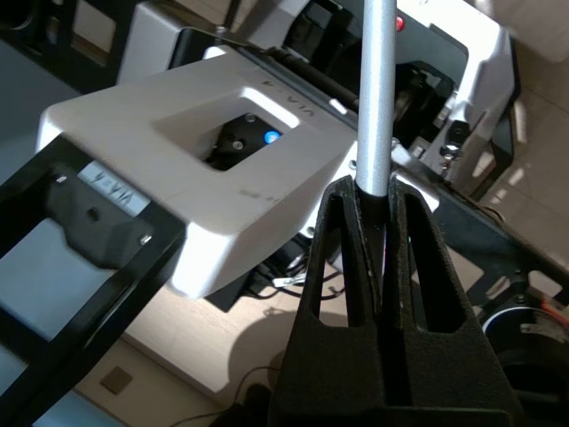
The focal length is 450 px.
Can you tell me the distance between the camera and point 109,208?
0.259 m

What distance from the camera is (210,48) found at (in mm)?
467

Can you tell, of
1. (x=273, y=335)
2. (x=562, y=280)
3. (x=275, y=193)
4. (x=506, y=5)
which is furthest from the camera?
(x=273, y=335)

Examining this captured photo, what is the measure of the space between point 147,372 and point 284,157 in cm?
177.5

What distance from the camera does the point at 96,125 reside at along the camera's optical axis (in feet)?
0.941

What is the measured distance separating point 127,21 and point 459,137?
39.4 centimetres

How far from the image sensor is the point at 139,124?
0.306 meters

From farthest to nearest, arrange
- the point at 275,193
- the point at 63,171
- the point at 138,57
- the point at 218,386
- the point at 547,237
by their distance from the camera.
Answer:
the point at 218,386 → the point at 547,237 → the point at 138,57 → the point at 275,193 → the point at 63,171

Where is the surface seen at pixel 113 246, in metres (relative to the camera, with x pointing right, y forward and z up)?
(-0.095, 0.265, -0.018)

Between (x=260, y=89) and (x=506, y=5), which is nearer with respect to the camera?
(x=506, y=5)

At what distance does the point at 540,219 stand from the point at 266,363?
1.133 m

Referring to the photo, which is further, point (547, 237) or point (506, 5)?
point (547, 237)

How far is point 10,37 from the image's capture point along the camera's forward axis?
56.3 centimetres

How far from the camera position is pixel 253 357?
5.732 feet

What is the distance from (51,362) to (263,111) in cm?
28.6

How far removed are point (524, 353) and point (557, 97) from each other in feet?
2.368

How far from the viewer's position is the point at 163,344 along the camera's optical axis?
200.2 centimetres

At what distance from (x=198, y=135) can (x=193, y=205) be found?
0.139 metres

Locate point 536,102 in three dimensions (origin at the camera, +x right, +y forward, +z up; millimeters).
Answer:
(538, 898, 237)

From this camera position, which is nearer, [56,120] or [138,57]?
[56,120]

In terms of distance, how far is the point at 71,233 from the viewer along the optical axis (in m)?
0.272

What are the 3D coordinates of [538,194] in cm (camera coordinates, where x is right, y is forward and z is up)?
(58.7, 97.8, 4.5)

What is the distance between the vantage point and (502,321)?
0.412 m
